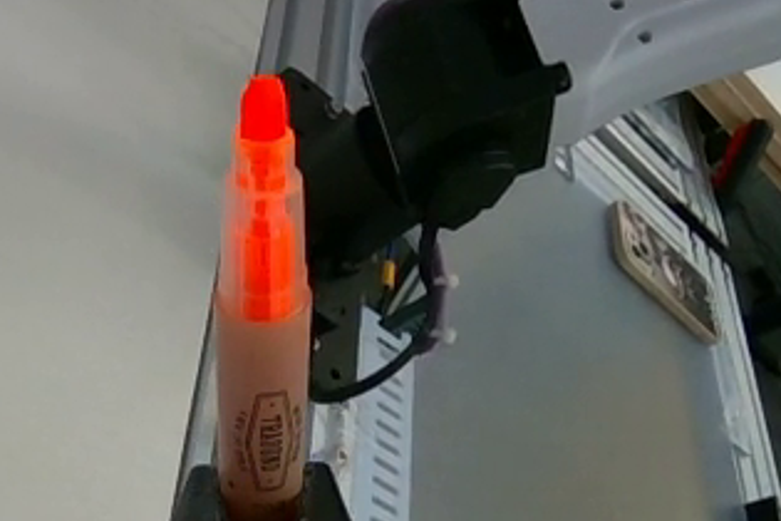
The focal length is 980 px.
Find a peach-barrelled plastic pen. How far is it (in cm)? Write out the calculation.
Pixel: (264, 286)
Opposite edges: (219, 384), (306, 384)
Span in pixels = 306 - 219 = 87 px
Real span ≈ 1.0 cm
Depth = focal length × real span / span in pixels = 980 × 1.0 / 87 = 11.3 cm
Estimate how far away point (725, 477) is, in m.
0.761
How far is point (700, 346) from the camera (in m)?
0.835
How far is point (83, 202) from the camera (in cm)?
41.5
